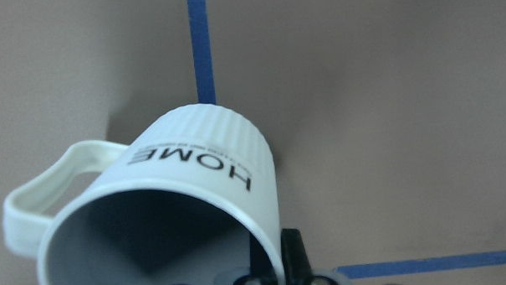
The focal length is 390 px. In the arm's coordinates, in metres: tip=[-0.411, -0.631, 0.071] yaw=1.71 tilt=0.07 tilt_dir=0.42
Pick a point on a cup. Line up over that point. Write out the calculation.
Cup: at (179, 209)
Where the gripper would land: (263, 188)
Error right in the image ≈ -0.049 m
Error up in the image ≈ -0.007 m
Image right, in the arm's axes = (cos(yaw), sin(yaw)) = (cos(1.71), sin(1.71)) = (-0.139, 0.990)
Image up, in the arm's axes = (-sin(yaw), cos(yaw)) = (-0.990, -0.139)
Move = error right · image right + error up · image up = -0.049 · (-0.139, 0.990) + (-0.007) · (-0.990, -0.139) = (0.014, -0.048) m
New position = tip + move = (-0.411, -0.631) + (0.014, -0.048) = (-0.397, -0.679) m
Distance to move = √(0.014² + (-0.048)²) = 0.050 m
Lined up before the move (within 0.02 m)? 0.050 ≥ 0.02, so no
